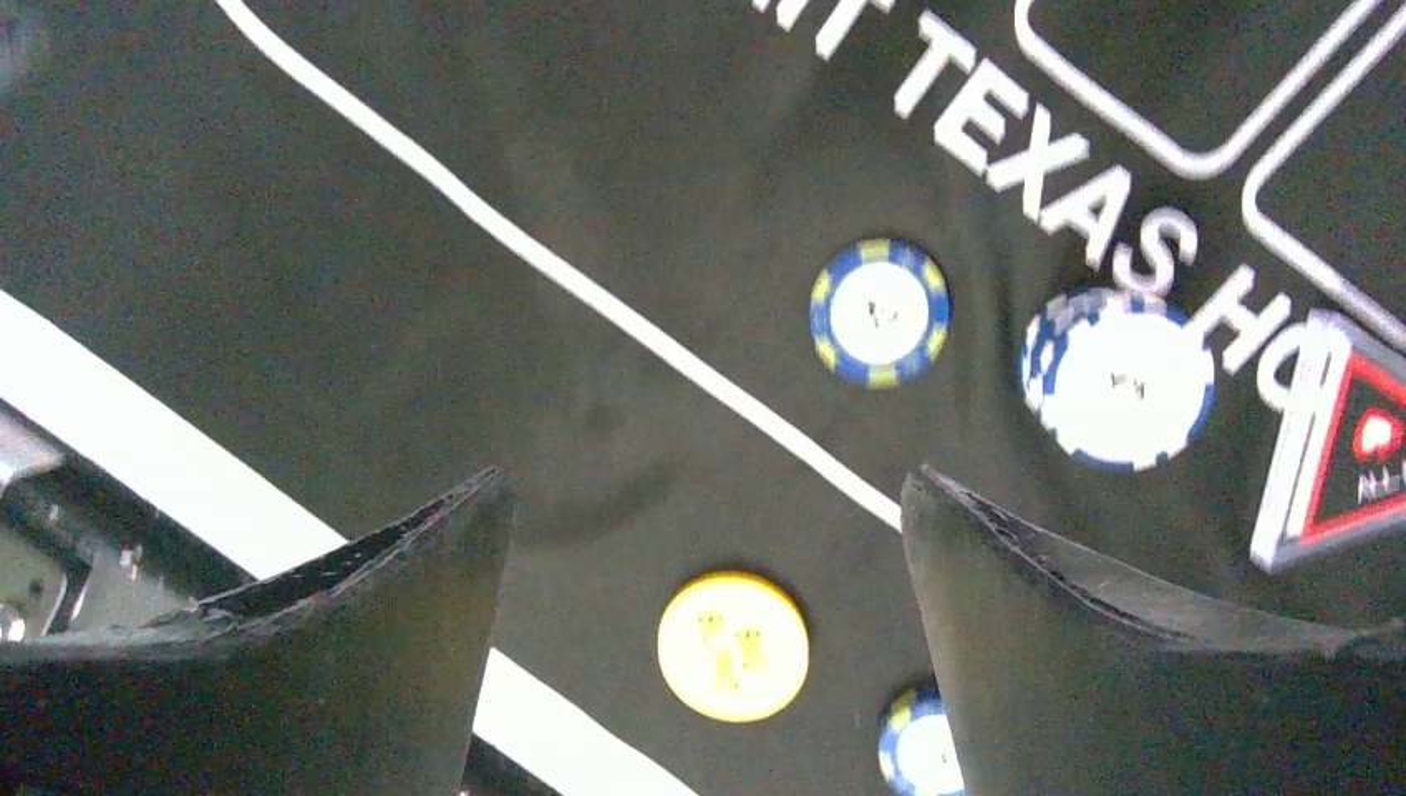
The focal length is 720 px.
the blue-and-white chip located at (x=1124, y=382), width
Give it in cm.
To fit around the blue-and-white chip located at (x=1124, y=382), the fingers should spread 4.1 cm.
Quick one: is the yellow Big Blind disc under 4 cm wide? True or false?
false
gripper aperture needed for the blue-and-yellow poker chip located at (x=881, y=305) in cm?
In reality, the blue-and-yellow poker chip located at (x=881, y=305) is 4.0 cm wide.
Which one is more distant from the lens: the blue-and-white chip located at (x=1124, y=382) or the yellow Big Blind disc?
As for the blue-and-white chip located at (x=1124, y=382) and the yellow Big Blind disc, the farther away is the yellow Big Blind disc.
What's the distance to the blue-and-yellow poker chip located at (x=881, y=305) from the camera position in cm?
The distance between the lens and the blue-and-yellow poker chip located at (x=881, y=305) is 20.7 cm.
